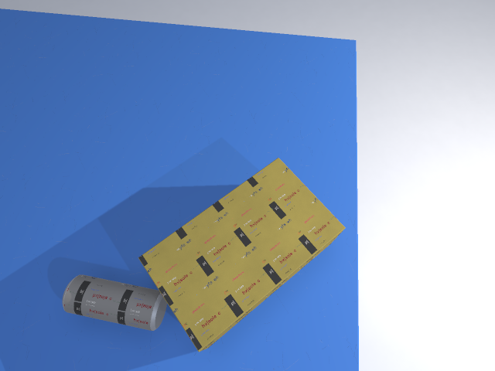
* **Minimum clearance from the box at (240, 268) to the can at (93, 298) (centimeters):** 0.5
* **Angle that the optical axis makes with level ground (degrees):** 66
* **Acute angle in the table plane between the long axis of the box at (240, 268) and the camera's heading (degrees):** 53
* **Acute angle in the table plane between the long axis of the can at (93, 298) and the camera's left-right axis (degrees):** 11
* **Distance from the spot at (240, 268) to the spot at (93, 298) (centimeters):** 20.6
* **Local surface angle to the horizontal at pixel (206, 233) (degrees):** 0
